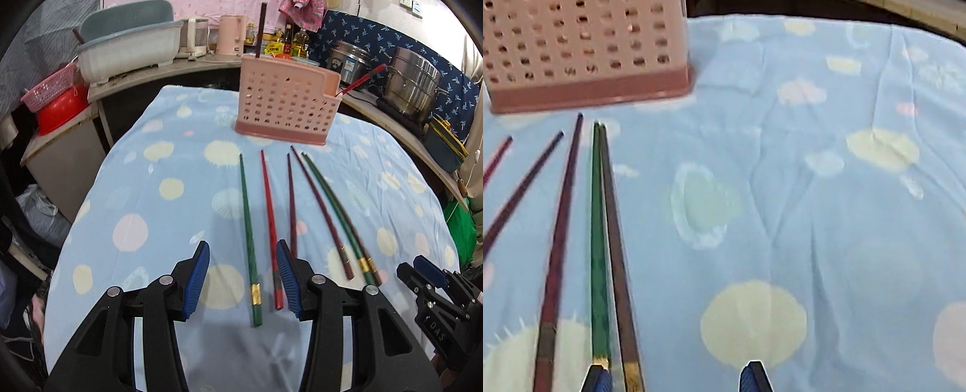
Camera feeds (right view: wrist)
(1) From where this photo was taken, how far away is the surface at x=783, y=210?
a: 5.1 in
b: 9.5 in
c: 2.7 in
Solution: b
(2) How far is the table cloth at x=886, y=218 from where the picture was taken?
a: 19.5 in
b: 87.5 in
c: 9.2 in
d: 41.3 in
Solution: c
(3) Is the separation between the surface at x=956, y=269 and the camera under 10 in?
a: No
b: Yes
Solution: b
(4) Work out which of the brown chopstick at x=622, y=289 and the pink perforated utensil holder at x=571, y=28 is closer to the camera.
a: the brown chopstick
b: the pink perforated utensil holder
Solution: a
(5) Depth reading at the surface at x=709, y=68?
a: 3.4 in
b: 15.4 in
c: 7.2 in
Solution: b
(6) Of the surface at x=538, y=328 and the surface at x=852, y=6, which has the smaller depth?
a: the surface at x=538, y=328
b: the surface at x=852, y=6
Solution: a
